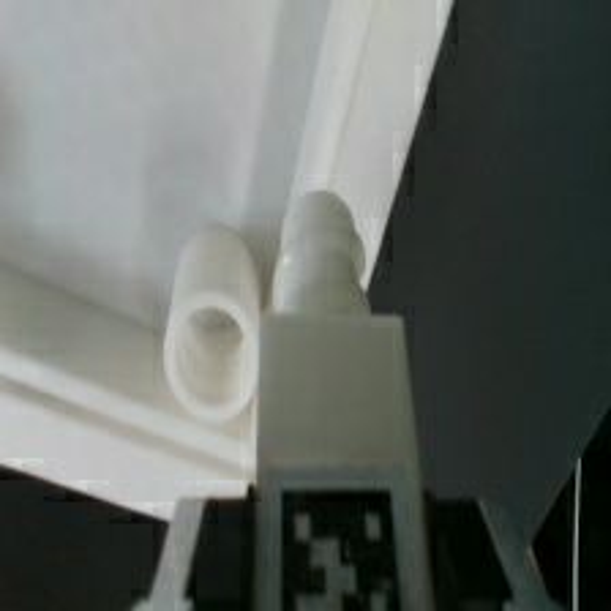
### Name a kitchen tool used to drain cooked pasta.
A colander

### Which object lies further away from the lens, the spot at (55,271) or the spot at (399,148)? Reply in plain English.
Farther: the spot at (55,271)

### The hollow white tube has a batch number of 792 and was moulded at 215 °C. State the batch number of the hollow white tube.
792

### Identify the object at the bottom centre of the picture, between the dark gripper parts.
It is a pale block with a black-and-white square marker on it.

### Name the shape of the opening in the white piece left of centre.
Round

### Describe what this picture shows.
A close-up from a gripper camera shows a pale block with a ridged, rounded tip beside a hollow white tube, in a corner of a white surface with raised edges, with dark areas around it.

